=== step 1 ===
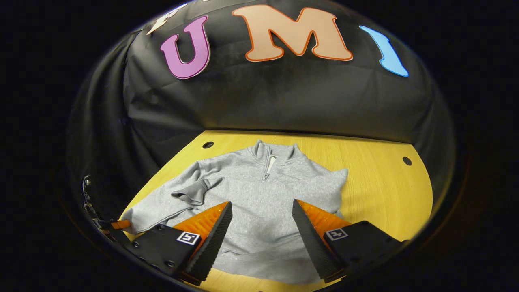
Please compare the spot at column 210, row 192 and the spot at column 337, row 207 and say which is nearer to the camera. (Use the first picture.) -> The spot at column 337, row 207
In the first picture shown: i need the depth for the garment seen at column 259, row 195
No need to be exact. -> 31 centimeters
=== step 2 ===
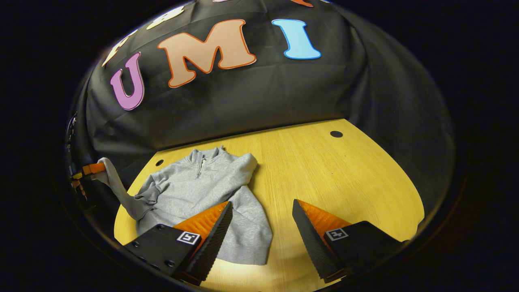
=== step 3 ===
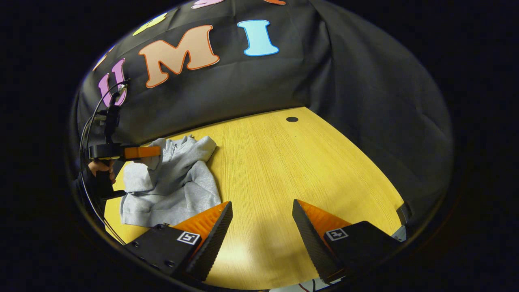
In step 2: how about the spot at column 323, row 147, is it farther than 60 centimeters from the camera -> No
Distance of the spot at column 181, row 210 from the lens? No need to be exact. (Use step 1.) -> 27 centimeters
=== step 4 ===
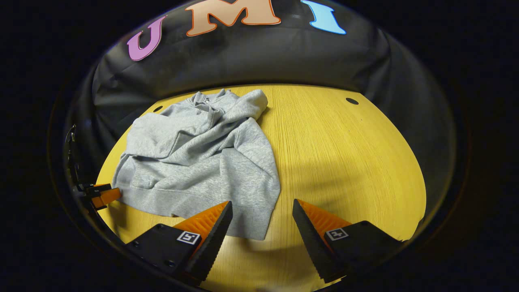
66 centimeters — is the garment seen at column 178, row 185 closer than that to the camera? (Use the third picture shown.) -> Yes
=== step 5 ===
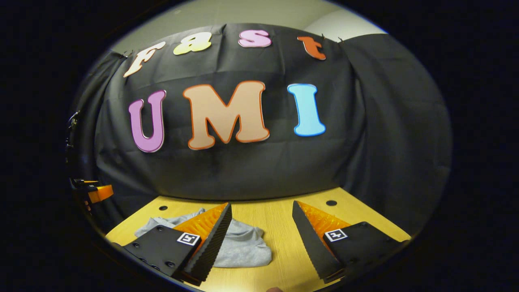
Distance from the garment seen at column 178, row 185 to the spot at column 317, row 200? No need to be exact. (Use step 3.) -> 36 centimeters
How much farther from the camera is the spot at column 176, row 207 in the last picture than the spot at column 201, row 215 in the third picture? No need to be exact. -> 43 centimeters
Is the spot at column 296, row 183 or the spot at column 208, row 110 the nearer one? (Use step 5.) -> The spot at column 208, row 110
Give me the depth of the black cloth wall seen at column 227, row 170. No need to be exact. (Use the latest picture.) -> 52 centimeters
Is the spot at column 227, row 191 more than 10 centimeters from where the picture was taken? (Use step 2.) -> Yes
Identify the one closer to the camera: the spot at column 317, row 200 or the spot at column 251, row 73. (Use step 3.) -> The spot at column 317, row 200
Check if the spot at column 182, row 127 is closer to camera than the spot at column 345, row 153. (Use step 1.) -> No
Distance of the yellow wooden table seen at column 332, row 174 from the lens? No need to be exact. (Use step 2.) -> 32 centimeters
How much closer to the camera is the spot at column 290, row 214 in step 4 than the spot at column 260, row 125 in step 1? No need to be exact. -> 38 centimeters
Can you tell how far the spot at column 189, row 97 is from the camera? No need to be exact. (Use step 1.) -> 49 centimeters
